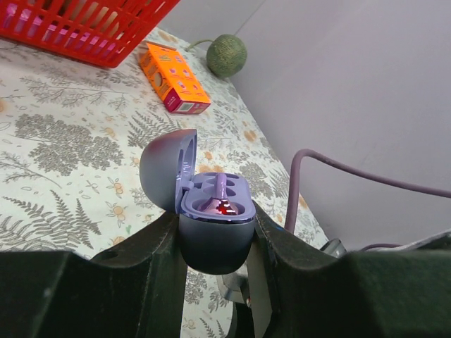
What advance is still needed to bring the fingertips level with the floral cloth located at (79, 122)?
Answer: Roughly 209 mm
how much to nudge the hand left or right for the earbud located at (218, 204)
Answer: Right by 1 mm
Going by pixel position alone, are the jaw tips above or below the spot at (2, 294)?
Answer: Above
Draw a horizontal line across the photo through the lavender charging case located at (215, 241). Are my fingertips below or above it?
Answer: Above
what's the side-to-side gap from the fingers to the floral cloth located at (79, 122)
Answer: Left by 193 mm
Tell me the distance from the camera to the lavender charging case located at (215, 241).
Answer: Roughly 92 mm
